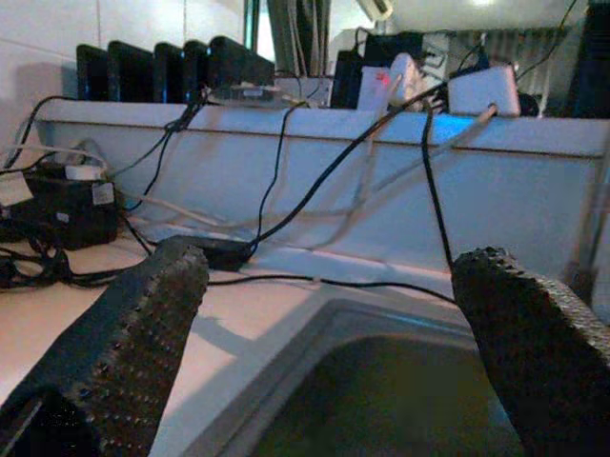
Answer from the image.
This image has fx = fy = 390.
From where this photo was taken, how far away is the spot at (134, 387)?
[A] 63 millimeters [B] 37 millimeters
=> [A]
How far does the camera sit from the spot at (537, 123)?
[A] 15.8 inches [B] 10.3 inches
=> [A]
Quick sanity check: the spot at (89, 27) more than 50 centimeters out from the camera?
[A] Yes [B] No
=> [A]
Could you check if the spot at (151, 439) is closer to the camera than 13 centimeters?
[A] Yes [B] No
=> [A]
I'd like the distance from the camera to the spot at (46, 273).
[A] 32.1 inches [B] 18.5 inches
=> [B]
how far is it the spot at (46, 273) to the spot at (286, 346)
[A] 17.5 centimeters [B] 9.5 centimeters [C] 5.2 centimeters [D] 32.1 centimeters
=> [D]
